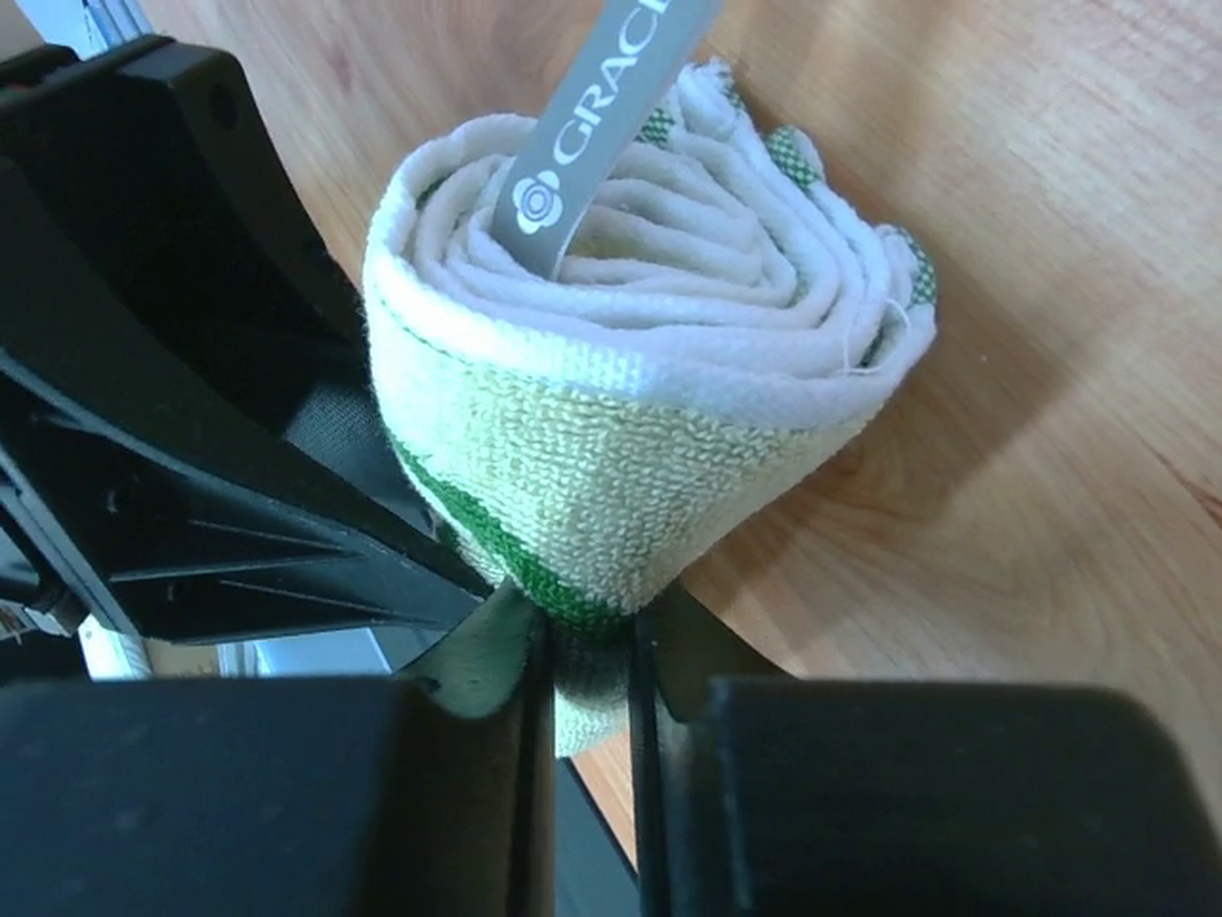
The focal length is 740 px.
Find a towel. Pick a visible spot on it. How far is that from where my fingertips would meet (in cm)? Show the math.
Where the fingertips would meet: at (597, 556), depth ≈ 14.9 cm
Towel: at (587, 425), depth ≈ 8.3 cm
Ahead = object depth − fingertip depth = 8.3 − 14.9 = -6.6 cm
Right of the fingertips ≈ -0.1 cm
Down from the fingertips ≈ -2.4 cm
Total distance = √(ahead² + right² + down²) = √((-6.6)² + (-0.1)² + (-2.4)²) = 7.0 cm
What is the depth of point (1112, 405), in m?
0.090
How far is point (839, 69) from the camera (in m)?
0.106
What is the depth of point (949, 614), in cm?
11.6
